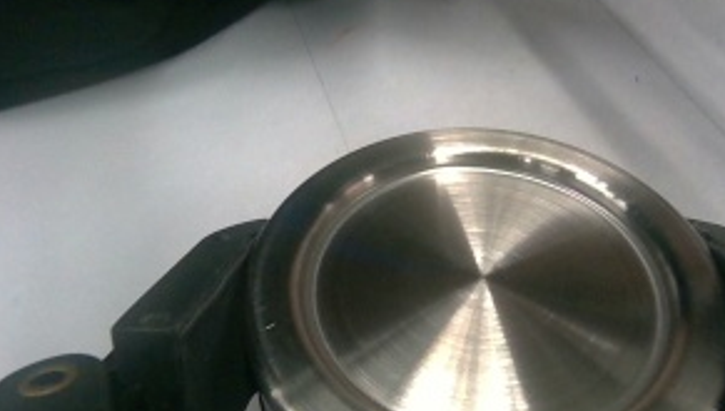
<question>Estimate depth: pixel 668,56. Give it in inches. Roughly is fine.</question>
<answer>6 inches</answer>
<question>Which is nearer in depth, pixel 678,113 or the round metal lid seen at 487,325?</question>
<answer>The round metal lid seen at 487,325</answer>
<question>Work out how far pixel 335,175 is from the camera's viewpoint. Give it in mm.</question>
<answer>88 millimetres</answer>
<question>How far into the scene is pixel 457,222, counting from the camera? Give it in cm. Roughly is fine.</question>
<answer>8 centimetres</answer>
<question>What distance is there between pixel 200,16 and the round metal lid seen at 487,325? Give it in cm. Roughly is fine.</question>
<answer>15 centimetres</answer>
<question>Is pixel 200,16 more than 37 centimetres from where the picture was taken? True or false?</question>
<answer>False</answer>
